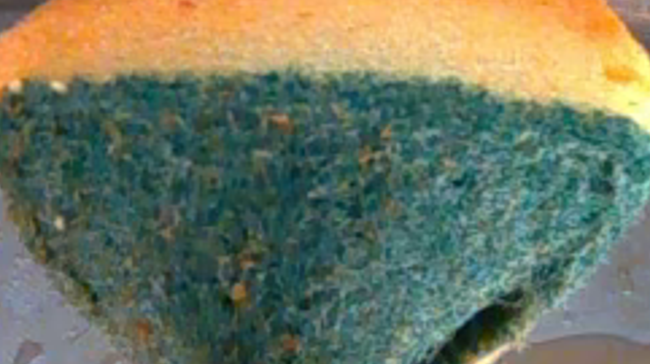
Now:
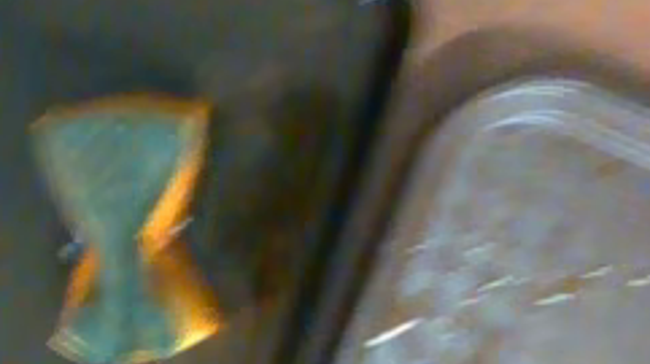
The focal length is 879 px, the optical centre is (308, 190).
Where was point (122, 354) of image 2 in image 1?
out of view
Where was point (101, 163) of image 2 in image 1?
out of view
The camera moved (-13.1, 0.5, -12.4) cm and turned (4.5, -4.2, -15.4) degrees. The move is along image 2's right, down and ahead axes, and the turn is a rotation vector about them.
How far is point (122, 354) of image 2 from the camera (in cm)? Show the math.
Match in image 1: out of view, so can't triangulate
Estimated depth ~ 31.5 cm
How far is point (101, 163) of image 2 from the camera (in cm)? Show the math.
Match in image 1: out of view, so can't triangulate
Estimated depth ~ 30.1 cm
